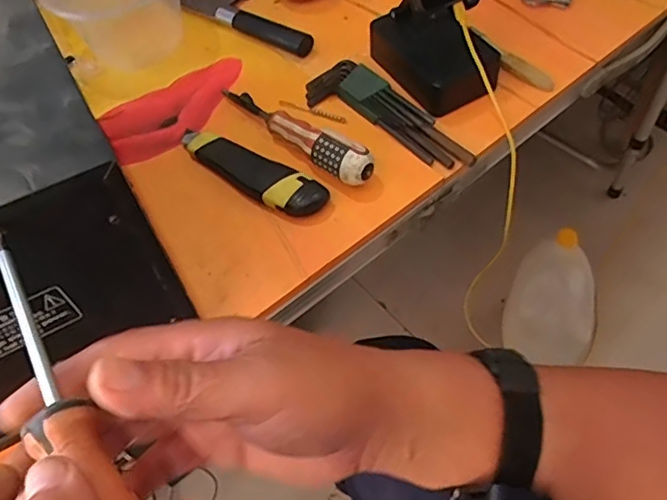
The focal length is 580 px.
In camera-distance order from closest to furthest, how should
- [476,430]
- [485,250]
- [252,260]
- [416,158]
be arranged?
1. [476,430]
2. [252,260]
3. [416,158]
4. [485,250]

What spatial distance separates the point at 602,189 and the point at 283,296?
853mm

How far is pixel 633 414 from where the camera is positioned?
0.274m

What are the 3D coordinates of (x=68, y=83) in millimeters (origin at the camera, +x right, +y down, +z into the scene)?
(-138, -87, 304)

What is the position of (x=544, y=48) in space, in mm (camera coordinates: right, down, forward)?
(216, -207, 586)

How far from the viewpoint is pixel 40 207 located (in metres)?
0.270

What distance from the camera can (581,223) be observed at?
1.069 m

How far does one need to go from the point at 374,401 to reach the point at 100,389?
0.108 m

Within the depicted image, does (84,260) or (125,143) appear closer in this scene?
(84,260)

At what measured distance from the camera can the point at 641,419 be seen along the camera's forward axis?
27.4 cm

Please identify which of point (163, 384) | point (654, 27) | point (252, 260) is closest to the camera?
point (163, 384)

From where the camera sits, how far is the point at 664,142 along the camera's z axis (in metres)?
1.154

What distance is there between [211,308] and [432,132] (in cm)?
25.0

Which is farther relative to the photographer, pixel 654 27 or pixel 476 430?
pixel 654 27

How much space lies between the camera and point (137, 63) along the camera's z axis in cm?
62.4

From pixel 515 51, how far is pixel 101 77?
1.438ft

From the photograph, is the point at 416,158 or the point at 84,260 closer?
the point at 84,260

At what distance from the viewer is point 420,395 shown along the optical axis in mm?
256

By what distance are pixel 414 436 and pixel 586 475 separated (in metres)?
0.088

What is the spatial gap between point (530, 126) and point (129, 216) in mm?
410

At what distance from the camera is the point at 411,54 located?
1.776 feet

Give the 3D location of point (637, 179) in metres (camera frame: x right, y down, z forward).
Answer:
(0.587, -0.136, 1.101)

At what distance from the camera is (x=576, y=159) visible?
3.615ft
